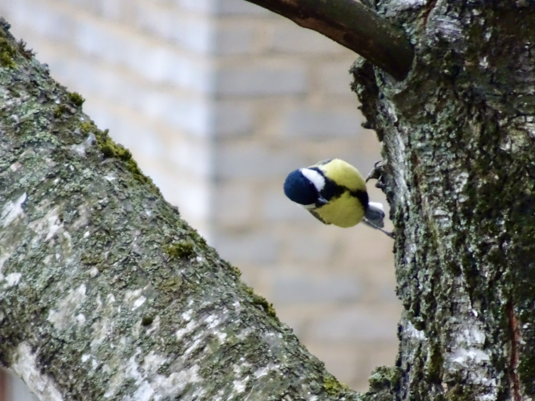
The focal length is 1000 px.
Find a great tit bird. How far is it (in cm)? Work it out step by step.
Location: (334, 194)
Edges: (289, 174), (391, 234)
Apparent span = sqrt((391 - 289)^2 + (234 - 174)^2) = 118 px
Physical span: about 11.0 cm
Depth = focal length * physical span / apparent span = 1000 * 11.0 / 118 = 93.2 cm
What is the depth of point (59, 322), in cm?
54.8
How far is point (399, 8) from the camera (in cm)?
55.1
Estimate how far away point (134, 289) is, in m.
0.551
